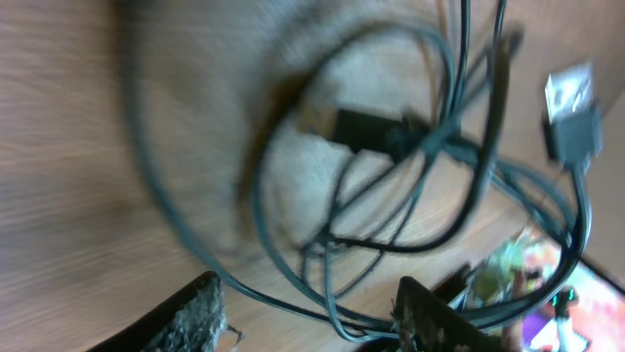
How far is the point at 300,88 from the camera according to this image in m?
0.110

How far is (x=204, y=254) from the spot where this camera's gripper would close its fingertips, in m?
0.050

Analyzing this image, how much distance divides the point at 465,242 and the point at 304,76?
0.401 metres

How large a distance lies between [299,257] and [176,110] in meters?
0.109

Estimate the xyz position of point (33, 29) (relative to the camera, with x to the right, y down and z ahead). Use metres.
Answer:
(-0.054, -0.029, 0.061)

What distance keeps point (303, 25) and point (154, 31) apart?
0.044 m

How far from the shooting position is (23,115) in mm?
67

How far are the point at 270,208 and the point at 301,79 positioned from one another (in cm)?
5.5

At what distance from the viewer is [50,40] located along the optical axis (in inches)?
2.49

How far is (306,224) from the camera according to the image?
15.7 centimetres

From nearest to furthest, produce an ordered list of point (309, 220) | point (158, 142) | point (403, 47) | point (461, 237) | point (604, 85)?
point (158, 142)
point (403, 47)
point (309, 220)
point (461, 237)
point (604, 85)

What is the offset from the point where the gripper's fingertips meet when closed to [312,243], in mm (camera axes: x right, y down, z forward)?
(1, 2, 77)

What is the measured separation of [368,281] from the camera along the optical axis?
0.859 ft

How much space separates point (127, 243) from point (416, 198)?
19.0 cm

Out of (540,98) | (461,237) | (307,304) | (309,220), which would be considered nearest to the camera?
(309,220)

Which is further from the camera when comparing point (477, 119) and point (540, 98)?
point (540, 98)

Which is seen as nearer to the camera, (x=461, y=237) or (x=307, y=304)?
(x=307, y=304)

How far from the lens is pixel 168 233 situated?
0.107 metres

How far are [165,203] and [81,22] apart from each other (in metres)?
0.054

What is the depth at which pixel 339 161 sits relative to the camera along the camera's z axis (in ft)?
0.483

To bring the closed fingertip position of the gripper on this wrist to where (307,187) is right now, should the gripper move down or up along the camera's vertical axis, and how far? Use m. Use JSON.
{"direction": "up", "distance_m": 0.029}

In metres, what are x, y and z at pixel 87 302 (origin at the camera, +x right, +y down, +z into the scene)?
(-0.073, 0.041, 0.101)

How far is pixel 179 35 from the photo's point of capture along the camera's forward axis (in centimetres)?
7.7

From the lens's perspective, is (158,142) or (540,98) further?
(540,98)

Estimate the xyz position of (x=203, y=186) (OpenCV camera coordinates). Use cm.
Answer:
(-3.7, 0.3, 10.6)

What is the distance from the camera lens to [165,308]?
6.8 centimetres

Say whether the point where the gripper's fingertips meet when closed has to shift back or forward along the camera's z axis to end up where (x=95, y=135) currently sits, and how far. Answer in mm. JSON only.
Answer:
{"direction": "back", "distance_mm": 18}
